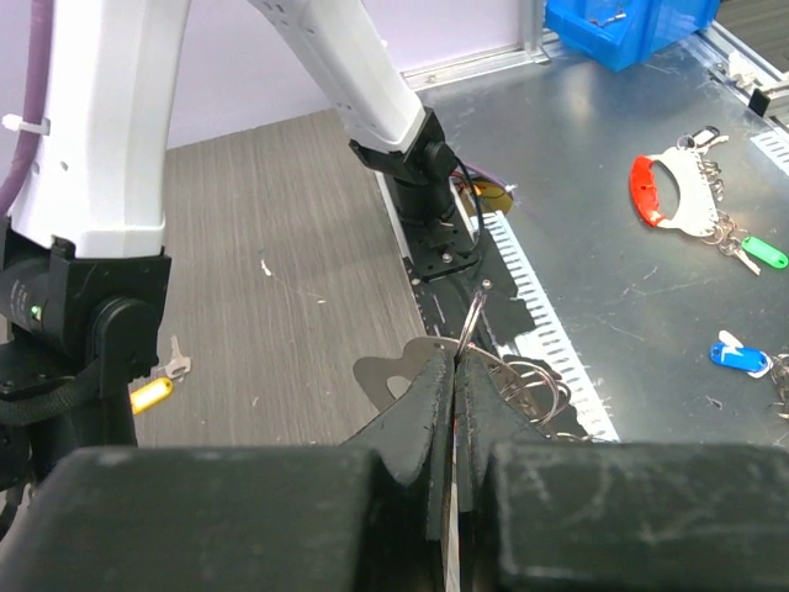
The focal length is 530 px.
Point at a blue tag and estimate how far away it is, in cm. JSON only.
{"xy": [742, 358], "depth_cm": 48.4}
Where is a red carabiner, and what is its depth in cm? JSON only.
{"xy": [640, 179], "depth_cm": 62.8}
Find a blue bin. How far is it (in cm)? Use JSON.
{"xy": [608, 36], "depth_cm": 75.0}
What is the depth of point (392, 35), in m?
0.768
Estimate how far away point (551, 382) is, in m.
0.490
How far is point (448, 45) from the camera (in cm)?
80.6
